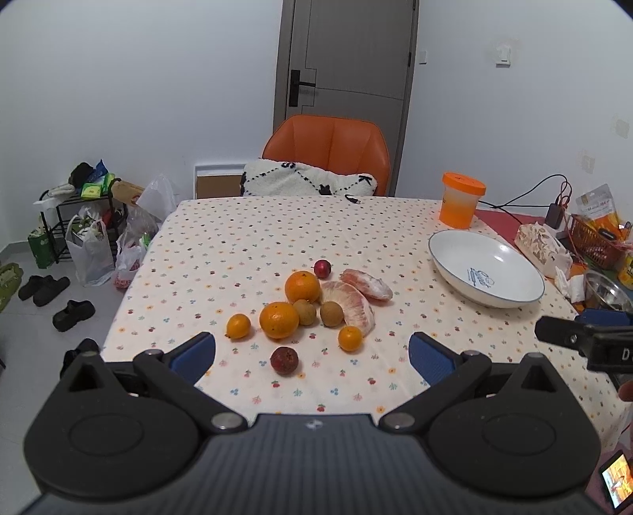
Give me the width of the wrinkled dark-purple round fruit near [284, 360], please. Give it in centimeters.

Approx. 2.5 cm.

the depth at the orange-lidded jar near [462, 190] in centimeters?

Approx. 54.2 cm.

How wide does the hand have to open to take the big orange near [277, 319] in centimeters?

Approx. 3.9 cm.

